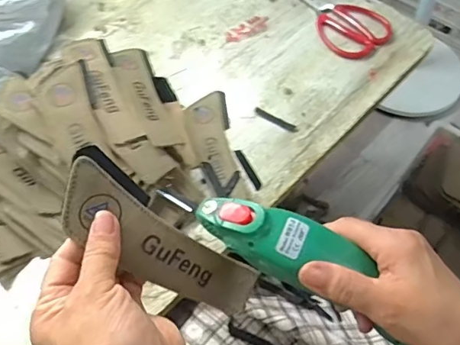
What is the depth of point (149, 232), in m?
0.31
